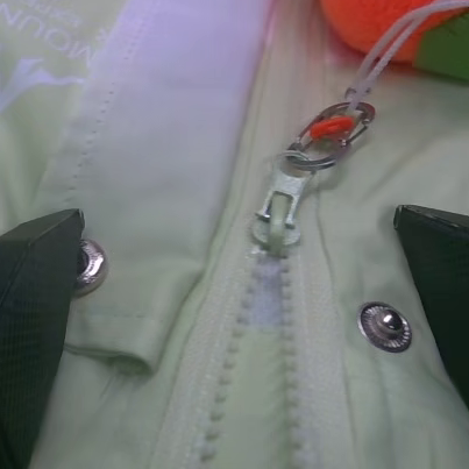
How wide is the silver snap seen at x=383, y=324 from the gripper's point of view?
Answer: 1 cm
